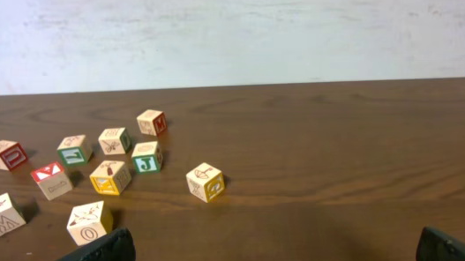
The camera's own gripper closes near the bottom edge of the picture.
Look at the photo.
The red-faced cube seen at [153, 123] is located 40.1 cm from the end effector's fingertips.
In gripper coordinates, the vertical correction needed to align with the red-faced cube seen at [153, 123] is 7.8 cm down.
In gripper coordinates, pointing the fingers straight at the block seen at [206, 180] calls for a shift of 7.5 cm to the left and 9.6 cm down.
